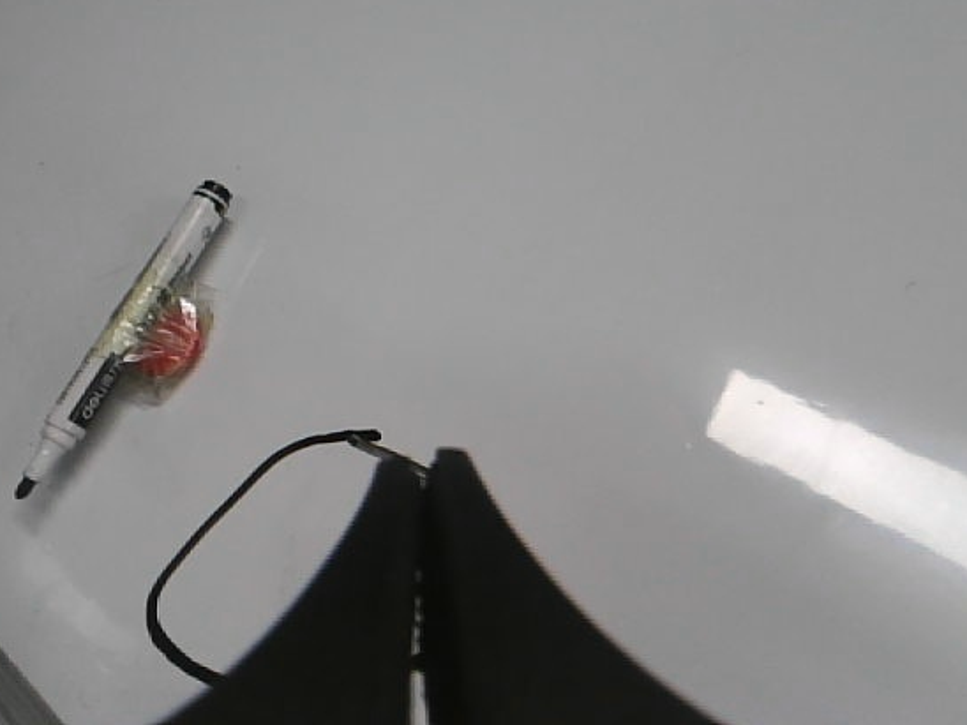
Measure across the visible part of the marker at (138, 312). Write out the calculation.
Physical size ~ 13.6 cm
Edge pixels: (18, 498), (221, 186)
Size in pixels = sqrt((221 - 18)**2 + (498 - 186)**2) = 372 px
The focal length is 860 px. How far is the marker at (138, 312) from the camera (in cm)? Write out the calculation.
Depth = focal length * physical size / size in pixels = 860 * 13.6 / 372 = 31.4 cm
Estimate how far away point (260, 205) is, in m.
0.360
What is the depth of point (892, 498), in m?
0.253
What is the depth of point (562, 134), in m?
0.339
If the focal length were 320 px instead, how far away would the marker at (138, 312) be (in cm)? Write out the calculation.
Depth = focal length * physical size / size in pixels = 320 * 13.6 / 372 = 11.7 cm
